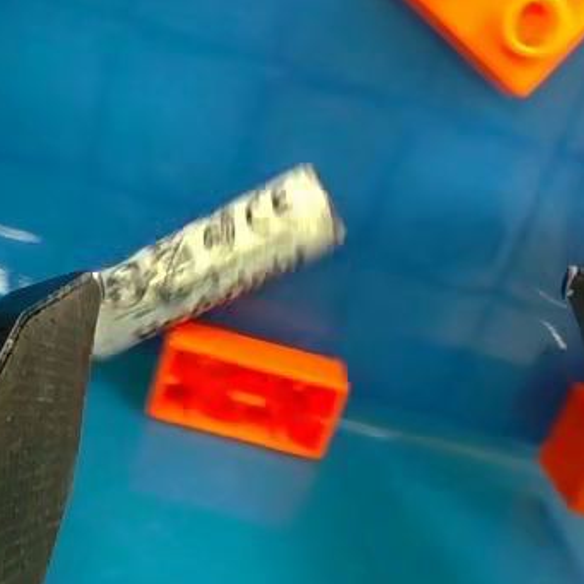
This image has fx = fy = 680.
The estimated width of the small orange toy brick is 19 mm.
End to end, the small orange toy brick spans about 34 mm.
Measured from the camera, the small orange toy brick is 124 mm away.
